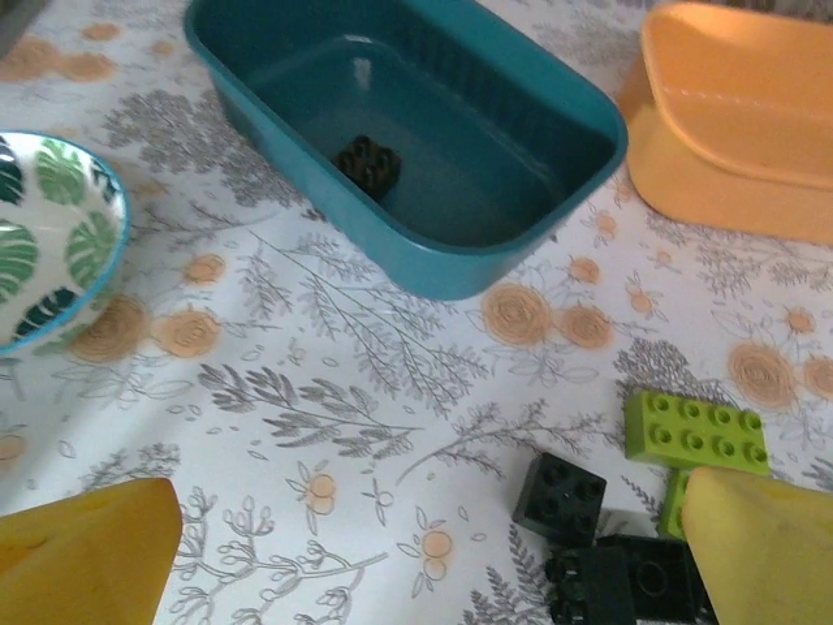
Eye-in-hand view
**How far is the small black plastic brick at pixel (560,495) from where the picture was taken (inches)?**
Approximately 8.8 inches.

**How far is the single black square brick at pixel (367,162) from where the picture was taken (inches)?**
Approximately 11.8 inches.

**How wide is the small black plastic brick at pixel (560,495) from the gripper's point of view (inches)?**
Something like 1.4 inches.

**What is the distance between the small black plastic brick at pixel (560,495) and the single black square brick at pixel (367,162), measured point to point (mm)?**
Just about 208 millimeters.

